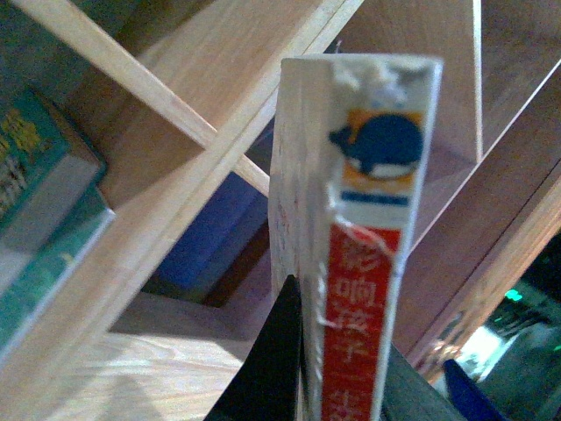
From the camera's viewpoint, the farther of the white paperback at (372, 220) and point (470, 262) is point (470, 262).
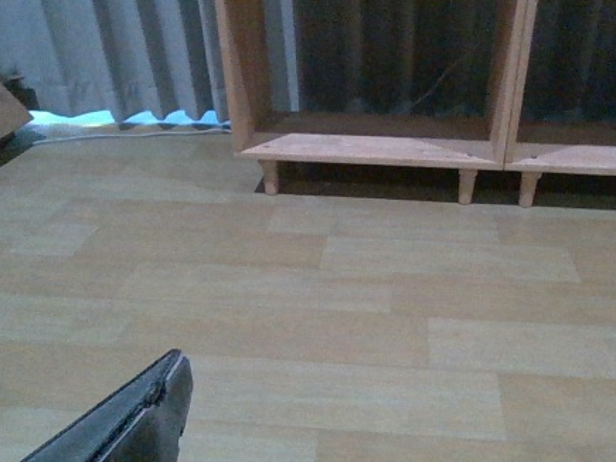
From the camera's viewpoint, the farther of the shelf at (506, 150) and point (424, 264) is the shelf at (506, 150).
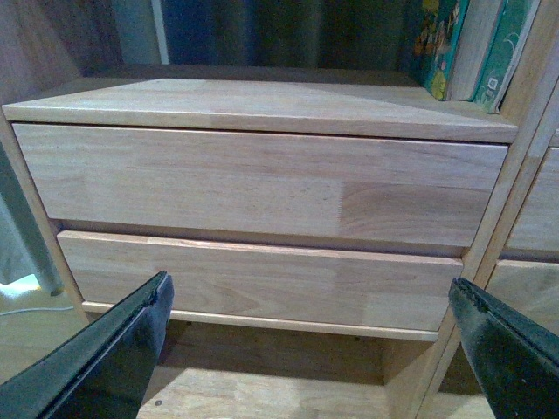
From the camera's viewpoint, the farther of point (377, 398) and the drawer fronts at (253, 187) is point (377, 398).
